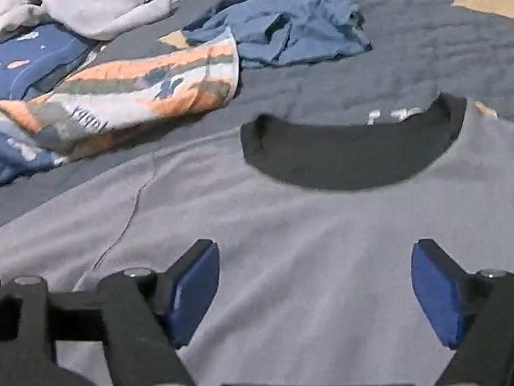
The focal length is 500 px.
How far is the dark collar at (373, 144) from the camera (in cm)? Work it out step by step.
Physical span ≈ 21.1 cm
Opposite edges: (244, 160), (459, 135)
Apparent span = √((459 - 244)² + (160 - 135)²) = 216 px
Distance = focal length · physical span / apparent span = 500 · 21.1 / 216 = 48.8 cm
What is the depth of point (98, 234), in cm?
42.0
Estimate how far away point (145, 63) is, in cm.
75.5
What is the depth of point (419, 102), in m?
0.537
